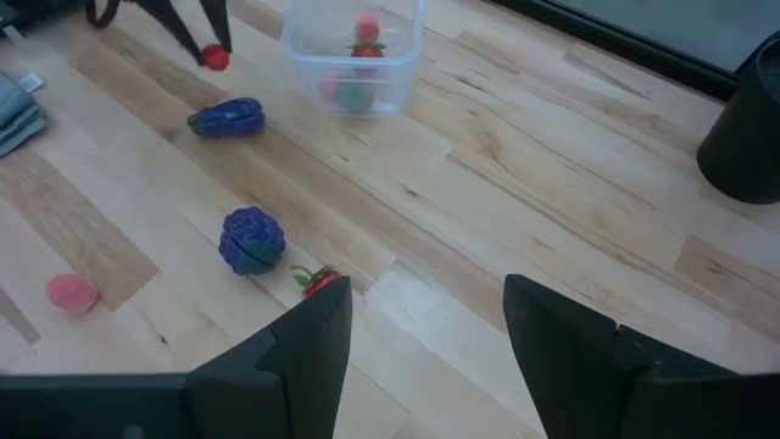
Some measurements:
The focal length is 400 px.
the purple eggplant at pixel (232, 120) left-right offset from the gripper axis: left 16.6 cm
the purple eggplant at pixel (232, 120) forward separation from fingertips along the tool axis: 29.6 cm
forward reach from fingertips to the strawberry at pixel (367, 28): 41.4 cm
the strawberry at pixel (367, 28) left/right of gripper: left
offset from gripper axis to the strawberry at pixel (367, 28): left 4.0 cm, up 10.5 cm
